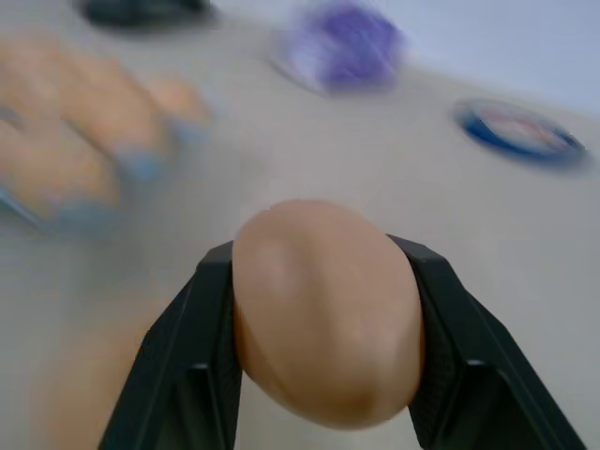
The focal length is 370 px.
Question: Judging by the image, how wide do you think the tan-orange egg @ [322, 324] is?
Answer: 3.4 cm.

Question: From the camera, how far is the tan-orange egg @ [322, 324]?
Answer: 6.1 cm.

